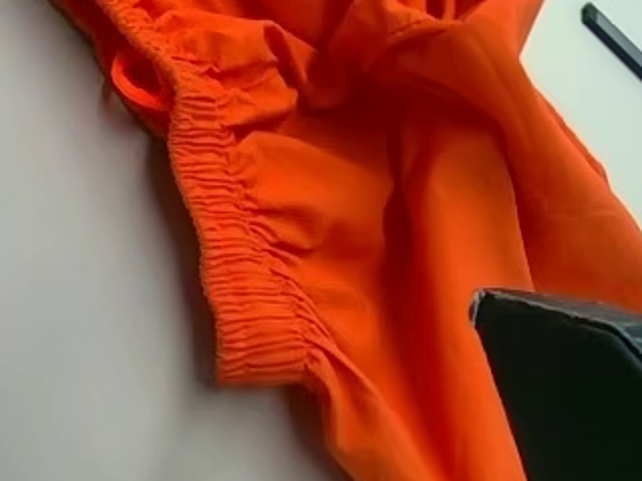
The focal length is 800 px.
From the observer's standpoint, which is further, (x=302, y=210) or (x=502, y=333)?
(x=302, y=210)

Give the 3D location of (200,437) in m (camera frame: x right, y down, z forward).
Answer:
(-0.029, 0.048, 0.191)

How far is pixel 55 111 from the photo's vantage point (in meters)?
0.200

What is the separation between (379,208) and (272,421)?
2.91 inches

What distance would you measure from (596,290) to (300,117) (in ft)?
0.379

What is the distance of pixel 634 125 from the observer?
478mm

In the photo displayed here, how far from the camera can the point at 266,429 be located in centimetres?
20.6

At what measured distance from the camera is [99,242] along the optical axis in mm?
193

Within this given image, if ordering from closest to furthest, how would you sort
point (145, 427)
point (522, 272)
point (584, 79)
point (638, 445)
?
point (638, 445), point (145, 427), point (522, 272), point (584, 79)

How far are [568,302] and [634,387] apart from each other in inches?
0.73

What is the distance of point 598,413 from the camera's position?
3.18 inches

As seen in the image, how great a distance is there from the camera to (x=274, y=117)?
0.234 metres

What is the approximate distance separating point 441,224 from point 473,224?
0.041 feet

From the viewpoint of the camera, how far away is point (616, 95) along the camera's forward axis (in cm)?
47.7

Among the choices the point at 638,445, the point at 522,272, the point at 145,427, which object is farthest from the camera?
the point at 522,272

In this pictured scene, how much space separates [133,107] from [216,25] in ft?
0.119

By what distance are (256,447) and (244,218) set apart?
5.9cm

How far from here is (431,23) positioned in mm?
237

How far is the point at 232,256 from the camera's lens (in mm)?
199

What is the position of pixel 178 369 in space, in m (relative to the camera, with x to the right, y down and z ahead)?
(-0.035, 0.032, 0.194)

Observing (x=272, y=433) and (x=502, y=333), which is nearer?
(x=502, y=333)

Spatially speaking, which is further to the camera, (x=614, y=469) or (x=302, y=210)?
(x=302, y=210)

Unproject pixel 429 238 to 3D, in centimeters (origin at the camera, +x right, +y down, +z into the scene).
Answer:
(3.1, -0.1, 24.0)
